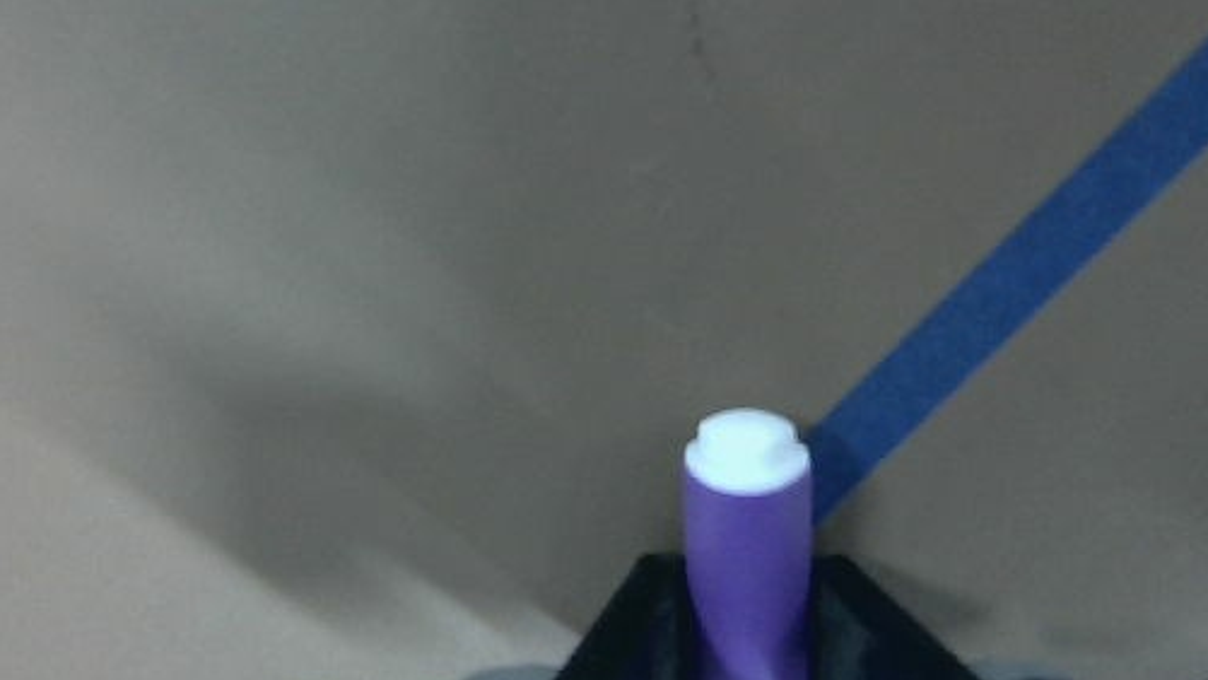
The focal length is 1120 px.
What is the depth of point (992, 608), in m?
0.151
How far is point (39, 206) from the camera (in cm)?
14.3
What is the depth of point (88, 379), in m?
0.147
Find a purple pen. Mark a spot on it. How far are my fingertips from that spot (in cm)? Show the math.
Where the fingertips would meet: at (741, 612), depth: about 16.0 cm
Purple pen: at (748, 459), depth: about 13.7 cm
Forward = object depth - fingertip depth = 13.7 - 16.0 = -2.3 cm
Right of the fingertips: about -0.1 cm
Down from the fingertips: about -2.7 cm
Straight-line distance = sqrt(forward^2 + right^2 + down^2) = sqrt((-2.3)^2 + (-0.1)^2 + (-2.7)^2) = 3.5 cm
